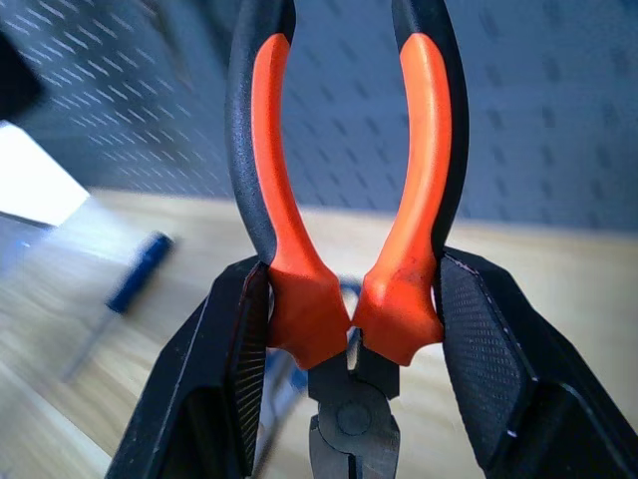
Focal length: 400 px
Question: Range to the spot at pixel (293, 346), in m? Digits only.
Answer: 0.086

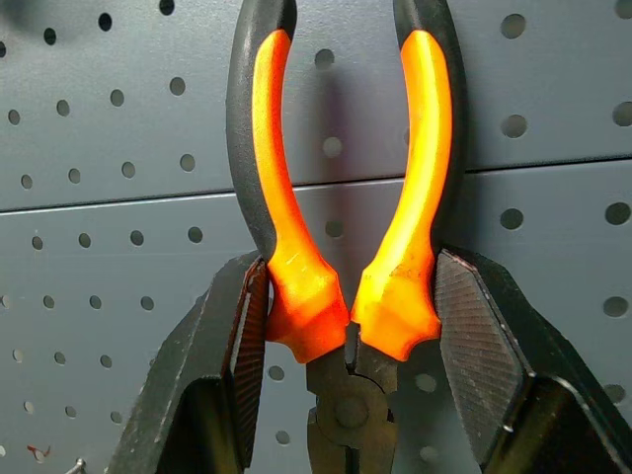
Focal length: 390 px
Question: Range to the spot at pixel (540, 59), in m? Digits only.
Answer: 0.101

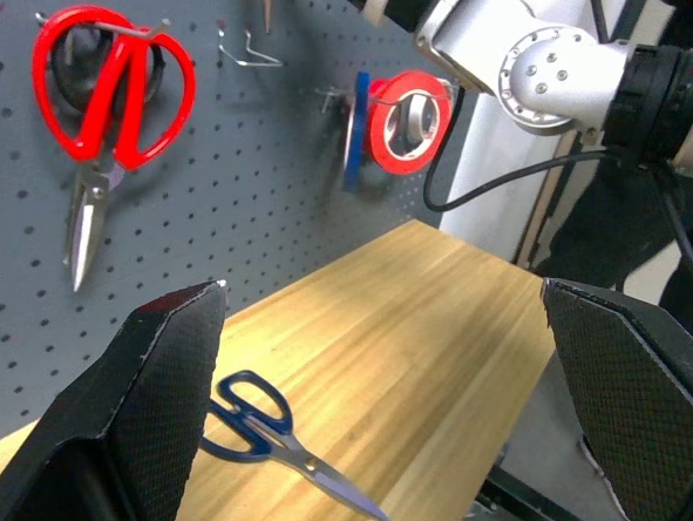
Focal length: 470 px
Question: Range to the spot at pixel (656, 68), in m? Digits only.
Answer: 0.236

